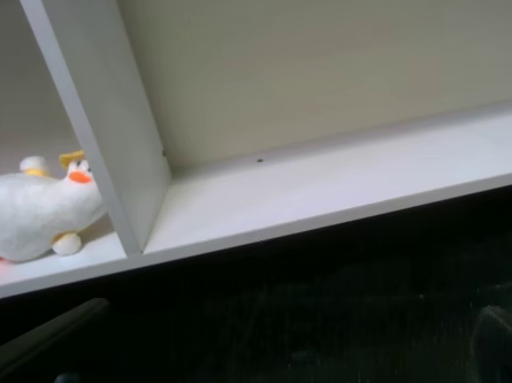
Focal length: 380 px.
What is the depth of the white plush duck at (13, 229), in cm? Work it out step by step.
Actual size: about 7.4 cm
Edge pixels: (2, 177), (20, 261)
Size in the image = sqrt((20 - 2)^2 + (261 - 177)^2) = 86 px
Distance from the camera = focal length * actual size / size in the image = 380 * 7.4 / 86 = 32.7 cm
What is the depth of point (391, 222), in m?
0.446
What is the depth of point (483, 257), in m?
0.362
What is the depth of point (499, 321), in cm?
8.9
